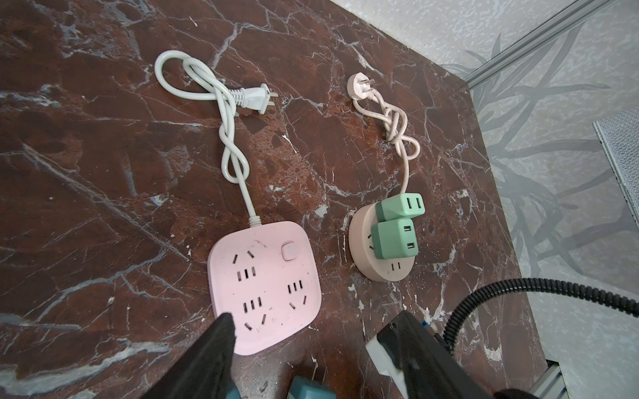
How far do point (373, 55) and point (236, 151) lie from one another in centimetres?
36.2

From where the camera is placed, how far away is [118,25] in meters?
0.220

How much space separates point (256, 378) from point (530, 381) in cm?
57.5

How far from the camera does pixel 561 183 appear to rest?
1.759 ft

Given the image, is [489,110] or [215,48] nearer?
[215,48]

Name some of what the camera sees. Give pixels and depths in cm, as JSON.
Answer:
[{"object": "pink power strip", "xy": [266, 276], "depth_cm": 20.6}]

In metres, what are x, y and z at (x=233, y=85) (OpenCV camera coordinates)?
(-0.101, -0.127, 0.269)

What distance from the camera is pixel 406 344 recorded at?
8.4cm

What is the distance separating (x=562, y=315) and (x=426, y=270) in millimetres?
450

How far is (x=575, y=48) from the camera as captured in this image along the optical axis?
1.719 feet

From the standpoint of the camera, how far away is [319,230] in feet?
0.929

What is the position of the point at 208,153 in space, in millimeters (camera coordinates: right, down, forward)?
(-115, -44, 235)

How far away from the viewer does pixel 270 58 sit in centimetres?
30.7

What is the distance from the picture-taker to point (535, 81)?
581 millimetres

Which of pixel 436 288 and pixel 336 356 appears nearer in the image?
pixel 336 356

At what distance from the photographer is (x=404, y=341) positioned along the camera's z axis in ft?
0.282

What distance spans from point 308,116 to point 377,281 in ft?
0.777

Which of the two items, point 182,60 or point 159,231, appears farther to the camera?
point 182,60
